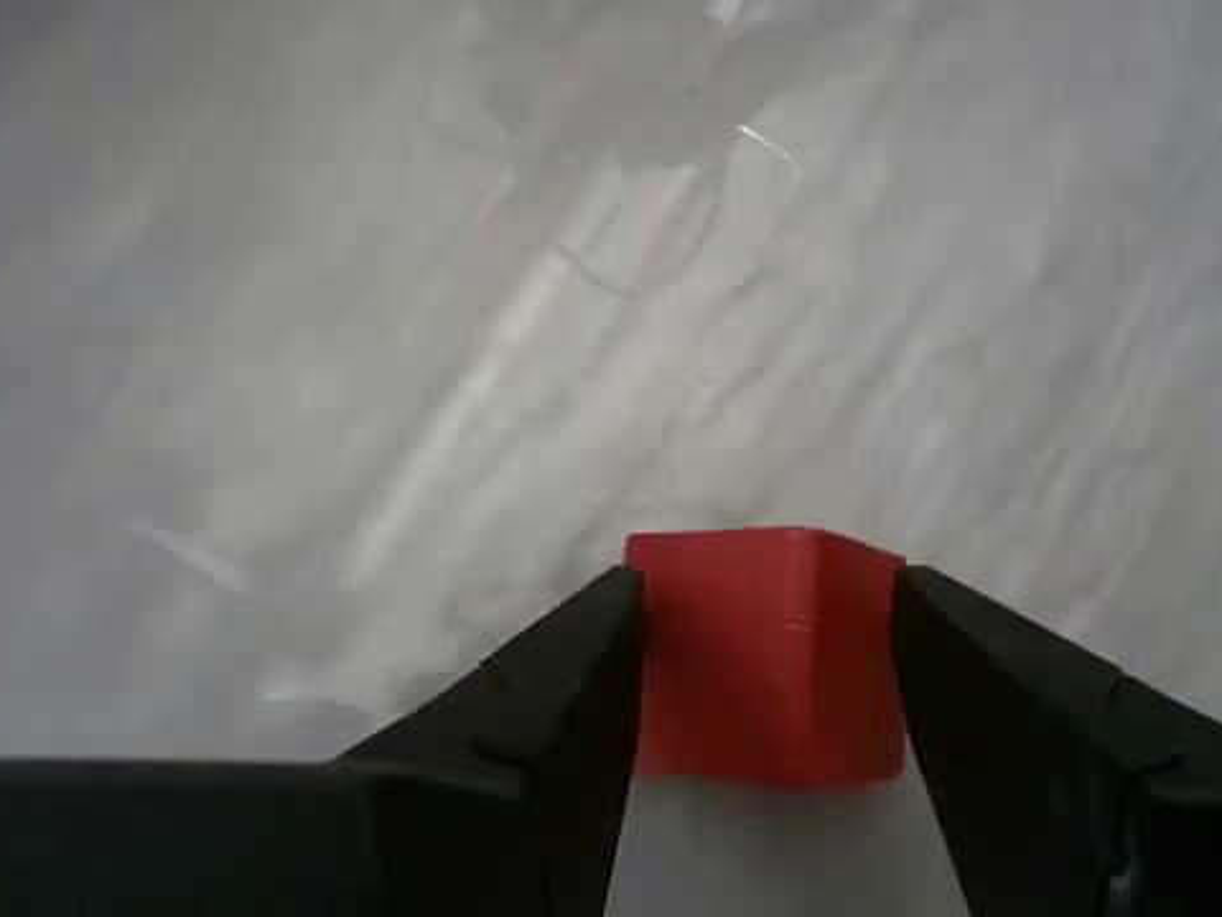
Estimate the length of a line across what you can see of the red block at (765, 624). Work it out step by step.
Physical span ~ 3.0 cm
Opposite edges: (765, 528), (765, 783)
Span in pixels = 783 - 528 = 255 px
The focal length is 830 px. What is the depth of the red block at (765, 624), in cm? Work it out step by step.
Distance from the camera = focal length * physical span / span in pixels = 830 * 3.0 / 255 = 9.8 cm
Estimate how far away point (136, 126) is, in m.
0.124
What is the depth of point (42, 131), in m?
0.122
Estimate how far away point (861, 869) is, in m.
0.112
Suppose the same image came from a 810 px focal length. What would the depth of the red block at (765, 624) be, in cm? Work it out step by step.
Distance from the camera = focal length * physical span / span in pixels = 810 * 3.0 / 255 = 9.5 cm
